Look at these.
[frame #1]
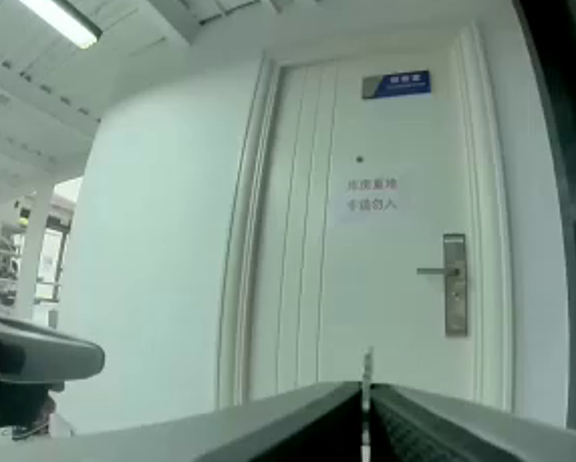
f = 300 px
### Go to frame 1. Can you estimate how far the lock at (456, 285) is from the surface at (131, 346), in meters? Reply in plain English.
distance from the surface at (131, 346) to the lock at (456, 285) is roughly 1.47 m

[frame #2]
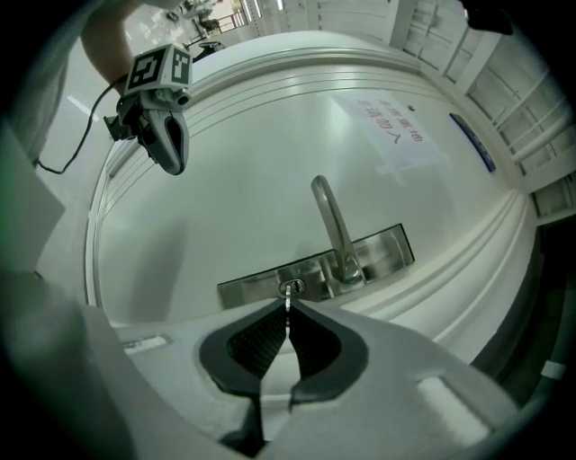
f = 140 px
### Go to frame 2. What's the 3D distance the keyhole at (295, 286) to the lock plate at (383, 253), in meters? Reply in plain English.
Between the keyhole at (295, 286) and the lock plate at (383, 253), the distance is 0.15 m.

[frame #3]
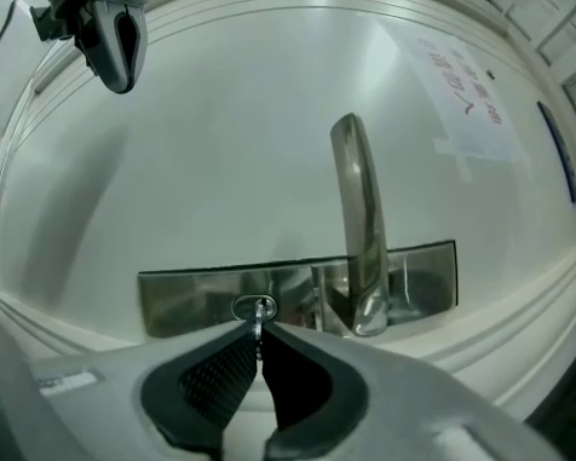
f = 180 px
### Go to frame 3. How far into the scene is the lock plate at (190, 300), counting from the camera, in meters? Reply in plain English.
Seen from the camera, the lock plate at (190, 300) lies at a depth of 0.15 m.

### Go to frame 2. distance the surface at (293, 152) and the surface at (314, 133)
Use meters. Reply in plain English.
Taking depth into account, the surface at (293, 152) and the surface at (314, 133) are 0.07 m apart.

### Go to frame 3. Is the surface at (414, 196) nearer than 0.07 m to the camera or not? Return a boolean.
False

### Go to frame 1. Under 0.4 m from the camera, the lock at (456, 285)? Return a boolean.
False

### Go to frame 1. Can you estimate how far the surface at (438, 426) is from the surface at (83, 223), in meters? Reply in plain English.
Measured in 3D, the distance from the surface at (83, 223) to the surface at (438, 426) is 2.28 m.

